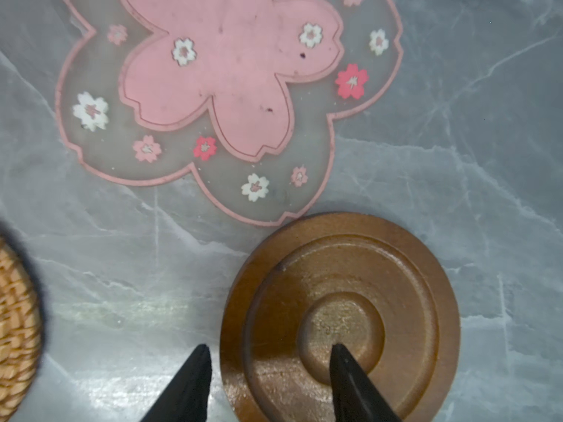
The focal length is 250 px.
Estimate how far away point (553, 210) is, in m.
0.13
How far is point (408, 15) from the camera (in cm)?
11.9
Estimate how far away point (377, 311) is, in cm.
11.5
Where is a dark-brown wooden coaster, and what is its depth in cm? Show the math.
Position in the image: (340, 319)
Edges: (221, 332), (459, 323)
Apparent size = sqrt((459 - 221)**2 + (332 - 323)**2) = 238 px
True size ~ 10.8 cm
Depth = focal length * true size / apparent size = 250 * 10.8 / 238 = 11.3 cm
